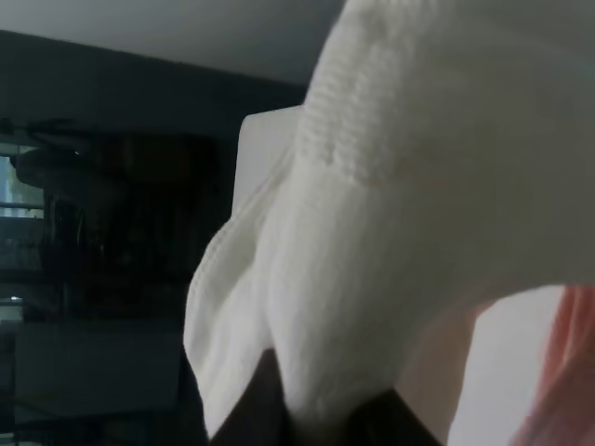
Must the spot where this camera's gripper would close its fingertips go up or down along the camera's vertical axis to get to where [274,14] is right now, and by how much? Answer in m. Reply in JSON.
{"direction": "up", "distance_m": 0.249}

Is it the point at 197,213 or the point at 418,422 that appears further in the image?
the point at 197,213

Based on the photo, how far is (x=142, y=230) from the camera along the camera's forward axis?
228.7cm

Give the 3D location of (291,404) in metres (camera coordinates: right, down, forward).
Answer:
(-0.001, 0.028, 0.089)

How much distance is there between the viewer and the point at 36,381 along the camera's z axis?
2.16m

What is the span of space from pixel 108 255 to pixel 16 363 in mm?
521

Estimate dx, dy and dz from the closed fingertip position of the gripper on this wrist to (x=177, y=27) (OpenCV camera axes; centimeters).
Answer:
(-13.4, -25.0, 49.9)

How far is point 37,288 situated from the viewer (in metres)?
2.19

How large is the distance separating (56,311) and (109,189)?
52.2cm

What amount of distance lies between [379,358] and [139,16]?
1.938 ft

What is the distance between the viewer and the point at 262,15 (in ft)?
1.92

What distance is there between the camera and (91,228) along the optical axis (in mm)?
2226

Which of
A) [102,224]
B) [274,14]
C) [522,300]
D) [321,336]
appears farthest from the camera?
[102,224]

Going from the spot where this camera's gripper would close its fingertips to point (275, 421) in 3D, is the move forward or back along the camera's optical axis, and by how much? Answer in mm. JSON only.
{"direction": "back", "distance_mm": 31}

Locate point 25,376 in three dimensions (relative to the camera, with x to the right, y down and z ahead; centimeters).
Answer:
(-102.5, 56.9, 215.0)

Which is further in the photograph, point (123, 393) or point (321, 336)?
point (123, 393)

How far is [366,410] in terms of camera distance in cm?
9.1

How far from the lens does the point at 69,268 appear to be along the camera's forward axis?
7.279ft

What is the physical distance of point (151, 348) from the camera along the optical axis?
2.33m

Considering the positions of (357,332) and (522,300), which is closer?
(357,332)

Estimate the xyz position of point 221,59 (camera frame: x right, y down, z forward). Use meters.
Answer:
(-0.091, -0.207, 0.696)

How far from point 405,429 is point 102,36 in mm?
660

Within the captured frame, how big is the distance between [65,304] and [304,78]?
5.952ft

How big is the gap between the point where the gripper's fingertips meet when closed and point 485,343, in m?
0.20

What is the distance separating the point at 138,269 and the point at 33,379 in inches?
22.04

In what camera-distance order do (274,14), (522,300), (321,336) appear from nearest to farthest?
(321,336) → (522,300) → (274,14)

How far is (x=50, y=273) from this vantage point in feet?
7.21
